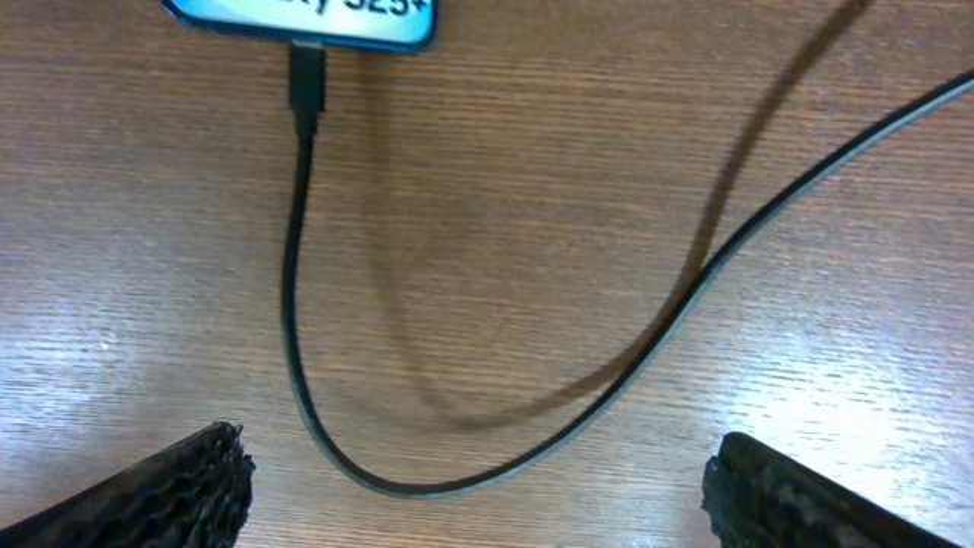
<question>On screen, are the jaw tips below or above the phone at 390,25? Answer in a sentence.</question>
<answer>In the image, the jaw tips are below the phone at 390,25.</answer>
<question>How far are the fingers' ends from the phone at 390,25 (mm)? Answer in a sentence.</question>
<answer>The separation between the fingertips and the phone at 390,25 measures 123mm.</answer>
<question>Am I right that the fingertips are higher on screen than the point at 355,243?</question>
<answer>No.</answer>
